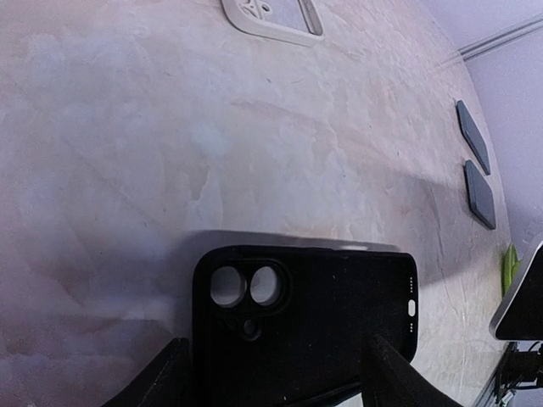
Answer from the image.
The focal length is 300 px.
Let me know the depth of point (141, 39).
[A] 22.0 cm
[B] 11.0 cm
B
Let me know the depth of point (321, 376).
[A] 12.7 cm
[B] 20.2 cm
A
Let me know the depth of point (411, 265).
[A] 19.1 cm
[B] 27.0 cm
A
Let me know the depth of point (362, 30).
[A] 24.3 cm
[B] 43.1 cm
A
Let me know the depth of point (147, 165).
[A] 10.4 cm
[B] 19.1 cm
A
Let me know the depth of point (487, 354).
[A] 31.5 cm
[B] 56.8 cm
A
